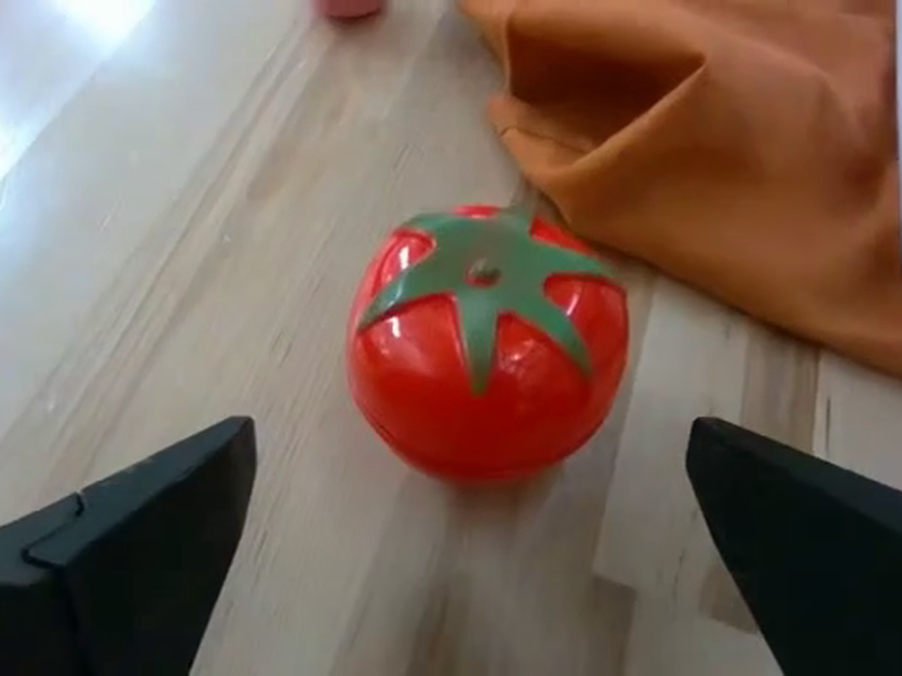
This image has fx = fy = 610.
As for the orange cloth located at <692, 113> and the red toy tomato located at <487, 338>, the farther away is the orange cloth.
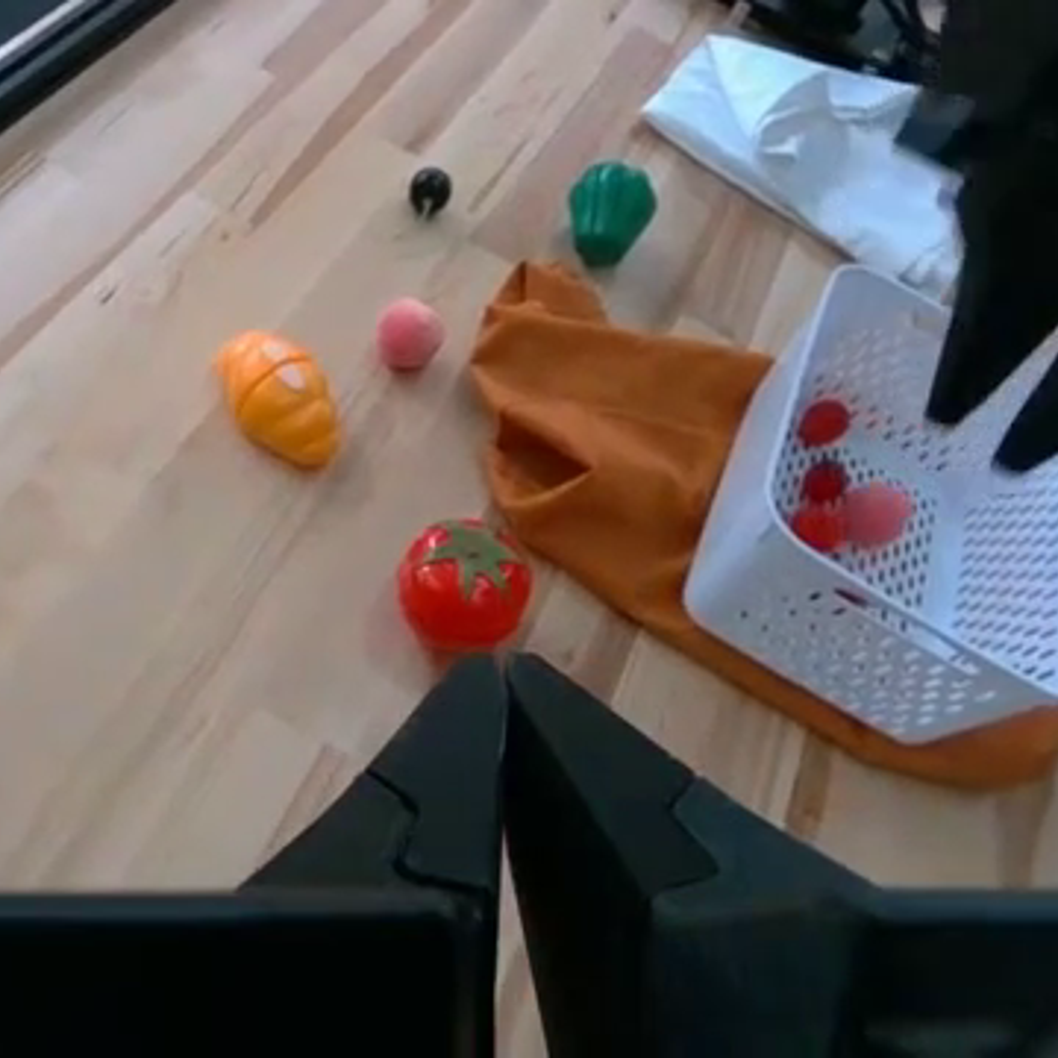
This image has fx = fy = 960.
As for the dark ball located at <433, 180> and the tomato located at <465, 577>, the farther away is the dark ball.
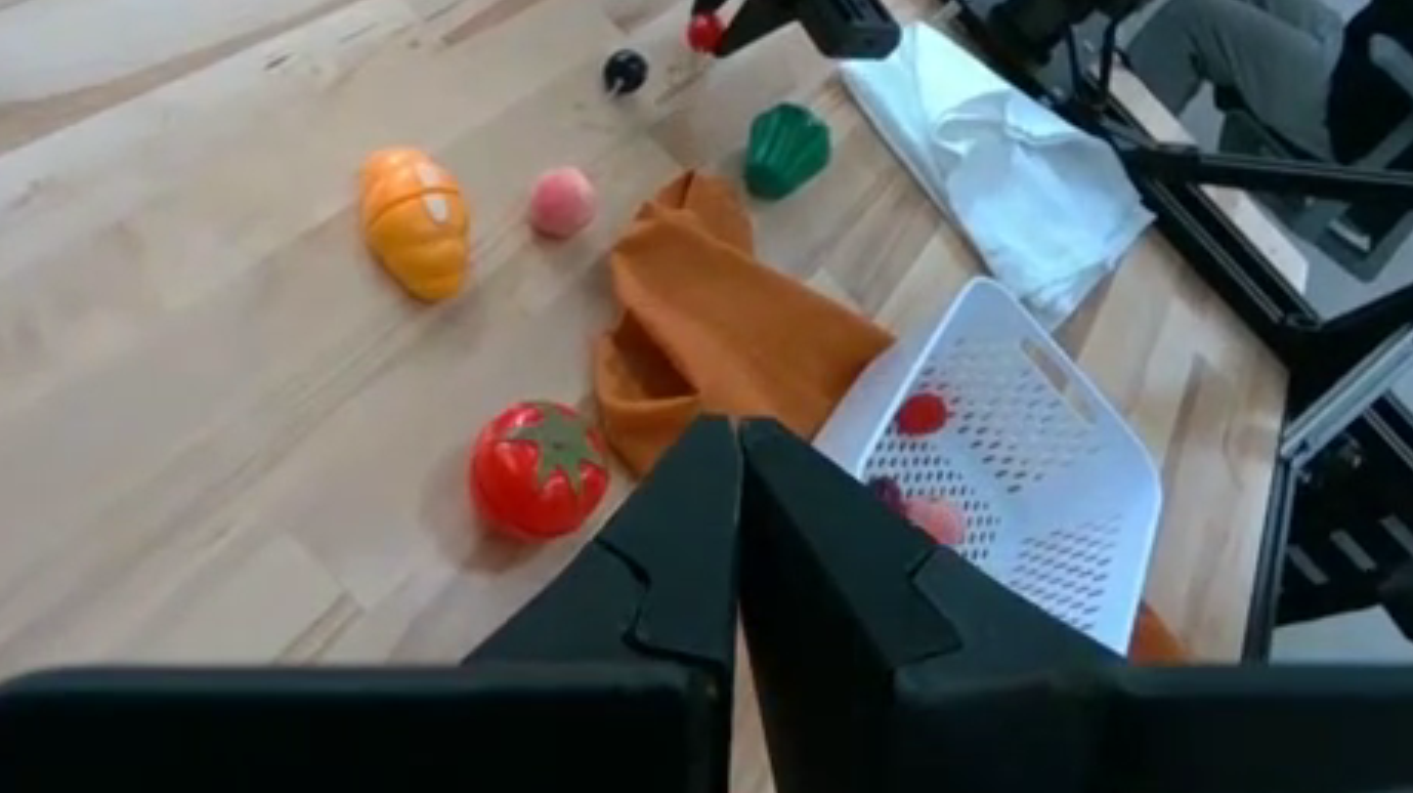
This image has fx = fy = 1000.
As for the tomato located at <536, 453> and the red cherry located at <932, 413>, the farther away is the red cherry.
